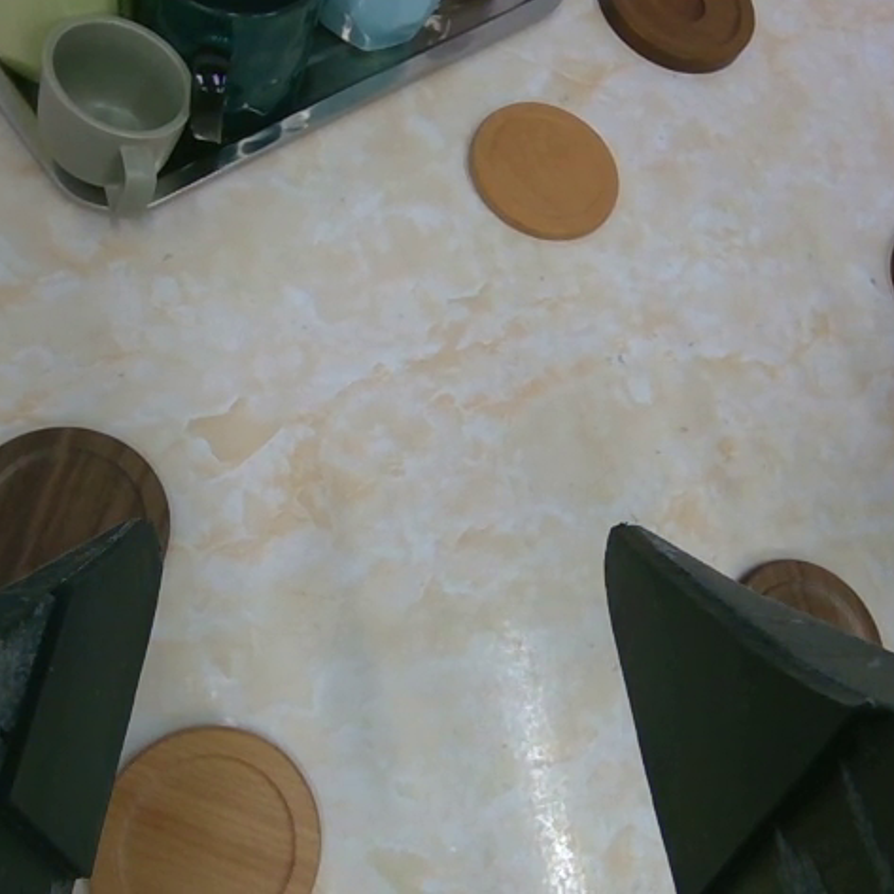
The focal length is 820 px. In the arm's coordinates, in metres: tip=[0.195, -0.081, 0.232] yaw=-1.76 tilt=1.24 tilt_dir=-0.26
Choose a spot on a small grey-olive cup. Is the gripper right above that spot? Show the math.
Small grey-olive cup: pixel (114, 76)
Spot straight below the gripper: (268, 665)
Gap right in the image ≈ -0.091 m
Gap up in the image ≈ 0.264 m
Image right, in the arm's axes = (cos(yaw), sin(yaw)) = (cos(-1.76), sin(-1.76)) = (-0.188, -0.982)
Image up, in the arm's axes = (-sin(yaw), cos(yaw)) = (0.982, -0.188)
Move = gap right · image right + gap up · image up = -0.091 · (-0.188, -0.982) + 0.264 · (0.982, -0.188) = (0.276, 0.040) m
Target = tip + move = (0.195, -0.081) + (0.276, 0.040) = (0.471, -0.041) m
Distance to move = √(0.276² + 0.040²) = 0.279 m
Lined up (within 0.02 m)? 0.279 ≥ 0.02, so no
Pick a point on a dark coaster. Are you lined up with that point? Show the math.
Dark coaster: pixel (59, 486)
Spot straight below the gripper: (268, 665)
Gap right in the image ≈ -0.094 m
Gap up in the image ≈ 0.072 m
Image right, in the arm's axes = (cos(yaw), sin(yaw)) = (cos(-1.76), sin(-1.76)) = (-0.188, -0.982)
Image up, in the arm's axes = (-sin(yaw), cos(yaw)) = (0.982, -0.188)
Move = gap right · image right + gap up · image up = -0.094 · (-0.188, -0.982) + 0.072 · (0.982, -0.188) = (0.088, 0.079) m
Target = tip + move = (0.195, -0.081) + (0.088, 0.079) = (0.283, -0.002) m
Distance to move = √(0.088² + 0.079²) = 0.118 m
Lined up (within 0.02 m)? 0.118 ≥ 0.02, so no
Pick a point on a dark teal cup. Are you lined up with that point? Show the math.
Dark teal cup: pixel (237, 29)
Spot straight below the gripper: (268, 665)
Gap right in the image ≈ -0.036 m
Gap up in the image ≈ 0.266 m
Image right, in the arm's axes = (cos(yaw), sin(yaw)) = (cos(-1.76), sin(-1.76)) = (-0.188, -0.982)
Image up, in the arm's axes = (-sin(yaw), cos(yaw)) = (0.982, -0.188)
Move = gap right · image right + gap up · image up = -0.036 · (-0.188, -0.982) + 0.266 · (0.982, -0.188) = (0.268, -0.015) m
Target = tip + move = (0.195, -0.081) + (0.268, -0.015) = (0.463, -0.096) m
Distance to move = √(0.268² + (-0.015)²) = 0.268 m
Lined up (within 0.02 m)? 0.268 ≥ 0.02, so no
